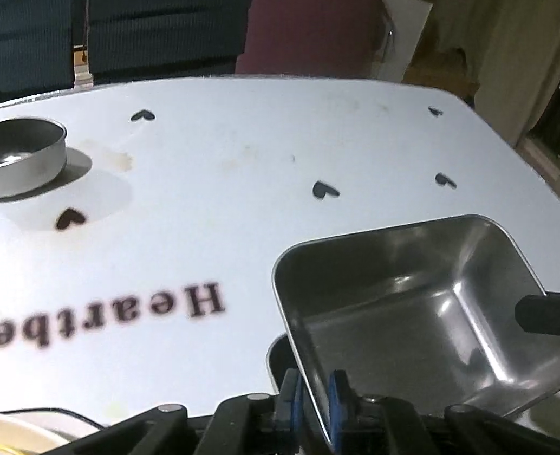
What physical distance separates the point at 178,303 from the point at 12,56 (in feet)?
2.549

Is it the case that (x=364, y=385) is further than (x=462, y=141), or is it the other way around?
(x=462, y=141)

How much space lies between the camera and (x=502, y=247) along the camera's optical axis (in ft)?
0.662

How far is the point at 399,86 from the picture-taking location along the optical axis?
24.65 inches

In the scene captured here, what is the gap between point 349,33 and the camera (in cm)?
182.4

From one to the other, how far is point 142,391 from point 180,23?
0.832 metres

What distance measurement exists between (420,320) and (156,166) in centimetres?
27.3

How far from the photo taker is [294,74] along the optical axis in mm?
1859

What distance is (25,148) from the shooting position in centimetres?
33.9

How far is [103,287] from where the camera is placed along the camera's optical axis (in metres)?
0.269

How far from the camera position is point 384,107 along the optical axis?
55.1 centimetres

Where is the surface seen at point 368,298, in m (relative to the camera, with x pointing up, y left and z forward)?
(-0.040, -0.050, 0.223)

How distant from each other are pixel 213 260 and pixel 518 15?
2739mm

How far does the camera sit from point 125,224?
314 mm

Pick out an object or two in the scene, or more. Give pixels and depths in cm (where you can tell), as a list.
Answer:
- round steel bowl (13,157)
- white tablecloth (222,170): 38.1 cm
- mauve chair (314,20): 169.4 cm
- square steel tray (418,317): 22.0 cm

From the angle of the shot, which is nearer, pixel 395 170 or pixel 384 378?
pixel 384 378

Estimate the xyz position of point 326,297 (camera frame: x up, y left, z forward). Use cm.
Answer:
(-3.8, -2.5, 21.4)

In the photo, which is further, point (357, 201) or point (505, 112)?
point (505, 112)
